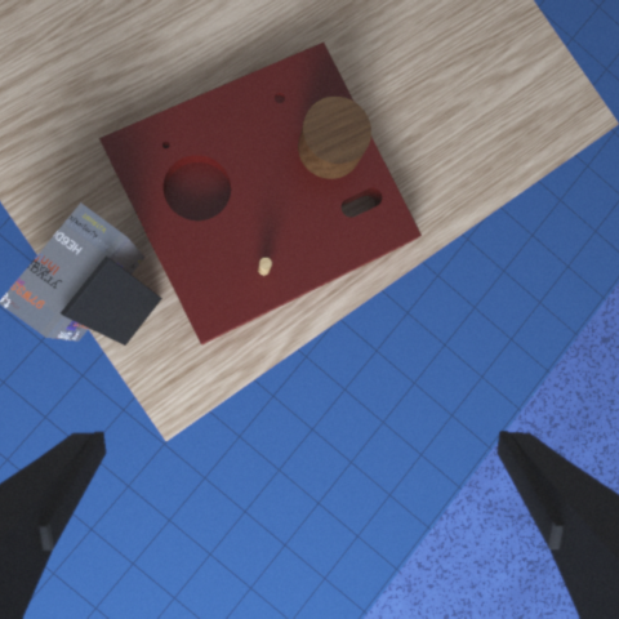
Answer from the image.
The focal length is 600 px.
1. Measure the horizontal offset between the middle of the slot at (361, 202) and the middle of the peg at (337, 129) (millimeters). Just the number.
46
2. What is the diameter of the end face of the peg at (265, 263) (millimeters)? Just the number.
8
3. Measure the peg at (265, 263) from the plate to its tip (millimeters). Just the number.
26
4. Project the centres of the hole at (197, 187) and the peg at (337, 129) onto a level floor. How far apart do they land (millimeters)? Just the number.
99
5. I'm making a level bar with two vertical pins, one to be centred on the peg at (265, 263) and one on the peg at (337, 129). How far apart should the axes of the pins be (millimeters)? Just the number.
101
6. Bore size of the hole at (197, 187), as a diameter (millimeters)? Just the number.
47
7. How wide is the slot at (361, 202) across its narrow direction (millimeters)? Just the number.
14
